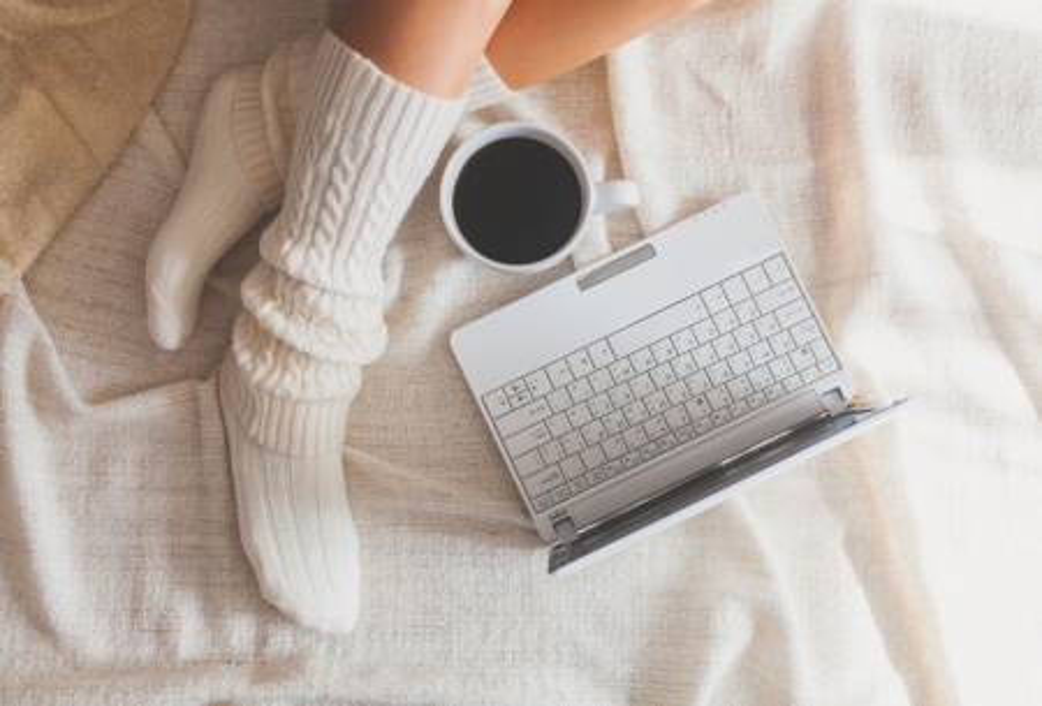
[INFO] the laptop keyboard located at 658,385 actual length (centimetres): 23
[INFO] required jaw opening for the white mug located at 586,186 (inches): 4
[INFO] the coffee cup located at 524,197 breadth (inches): 4
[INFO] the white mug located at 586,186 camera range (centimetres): 94
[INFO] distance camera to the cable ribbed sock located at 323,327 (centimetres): 90
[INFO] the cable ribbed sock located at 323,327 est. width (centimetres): 9
